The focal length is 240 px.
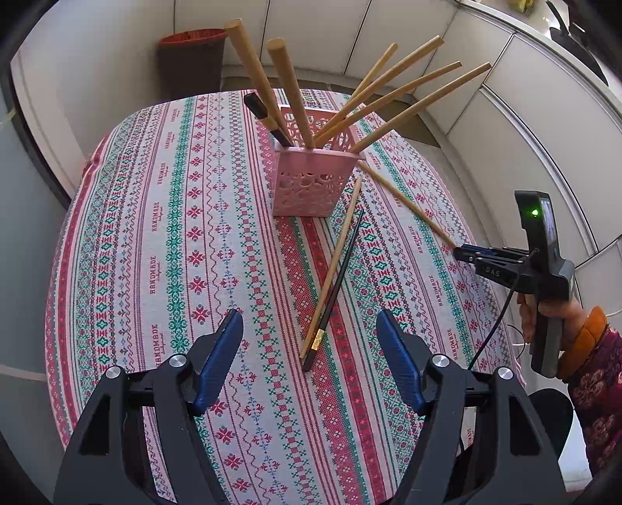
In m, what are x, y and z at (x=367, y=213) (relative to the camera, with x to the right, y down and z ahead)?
(0.071, -0.051, 0.294)

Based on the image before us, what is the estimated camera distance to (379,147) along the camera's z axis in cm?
37.2

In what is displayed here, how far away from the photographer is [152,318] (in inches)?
7.32

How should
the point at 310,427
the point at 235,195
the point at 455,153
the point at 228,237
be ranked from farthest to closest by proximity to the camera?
the point at 455,153 > the point at 235,195 > the point at 228,237 > the point at 310,427

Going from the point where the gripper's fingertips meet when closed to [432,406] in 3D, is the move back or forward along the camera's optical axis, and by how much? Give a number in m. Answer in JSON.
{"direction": "back", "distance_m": 0.075}

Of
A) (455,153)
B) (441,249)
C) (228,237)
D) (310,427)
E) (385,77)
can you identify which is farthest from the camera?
(455,153)

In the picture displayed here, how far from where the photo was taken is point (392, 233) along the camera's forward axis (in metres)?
0.290

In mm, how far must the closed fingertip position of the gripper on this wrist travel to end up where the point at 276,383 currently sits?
103

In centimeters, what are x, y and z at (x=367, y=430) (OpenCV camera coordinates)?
(5.5, 17.0, 18.0)

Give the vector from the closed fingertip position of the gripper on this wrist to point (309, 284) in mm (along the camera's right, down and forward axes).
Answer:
(-1, -5, 107)

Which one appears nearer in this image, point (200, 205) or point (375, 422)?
point (375, 422)

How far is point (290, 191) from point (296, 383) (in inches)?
7.05

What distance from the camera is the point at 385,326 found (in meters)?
0.104

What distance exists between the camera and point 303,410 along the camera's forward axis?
18.1cm

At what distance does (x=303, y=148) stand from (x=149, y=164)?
23.7 centimetres

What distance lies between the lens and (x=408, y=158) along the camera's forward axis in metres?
0.381

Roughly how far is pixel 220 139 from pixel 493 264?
0.386 meters

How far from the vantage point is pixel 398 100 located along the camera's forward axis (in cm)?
107.0

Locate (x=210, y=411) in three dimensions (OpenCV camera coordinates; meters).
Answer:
(-0.088, 0.138, 0.162)

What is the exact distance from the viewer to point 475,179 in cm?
74.4

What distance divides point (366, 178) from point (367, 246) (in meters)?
0.114

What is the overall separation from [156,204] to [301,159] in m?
0.183

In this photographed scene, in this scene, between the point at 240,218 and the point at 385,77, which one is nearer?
the point at 385,77

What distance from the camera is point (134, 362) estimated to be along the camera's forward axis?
0.532ft

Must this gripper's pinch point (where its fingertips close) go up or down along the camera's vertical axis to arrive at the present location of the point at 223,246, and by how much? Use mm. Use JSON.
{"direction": "up", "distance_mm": 43}

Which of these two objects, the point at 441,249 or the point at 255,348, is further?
the point at 441,249

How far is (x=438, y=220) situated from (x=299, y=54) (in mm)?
1002
